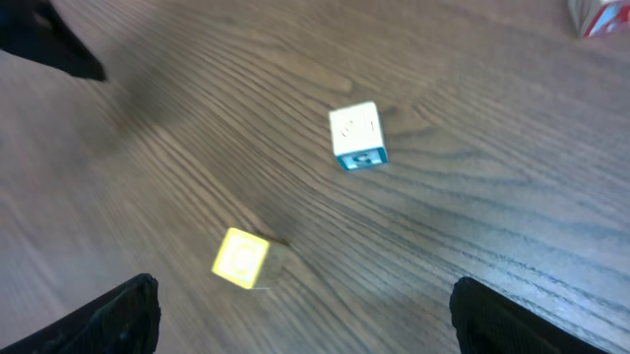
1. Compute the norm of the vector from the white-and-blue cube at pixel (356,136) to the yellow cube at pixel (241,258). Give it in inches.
I'd say 4 inches.
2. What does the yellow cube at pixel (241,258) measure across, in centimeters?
I'd say 4 centimeters.
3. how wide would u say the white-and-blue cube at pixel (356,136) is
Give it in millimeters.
I'd estimate 31 millimeters.
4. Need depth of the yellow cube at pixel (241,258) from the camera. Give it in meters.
Its depth is about 0.19 meters.
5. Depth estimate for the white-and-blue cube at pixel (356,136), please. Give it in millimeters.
It's about 194 millimeters away.
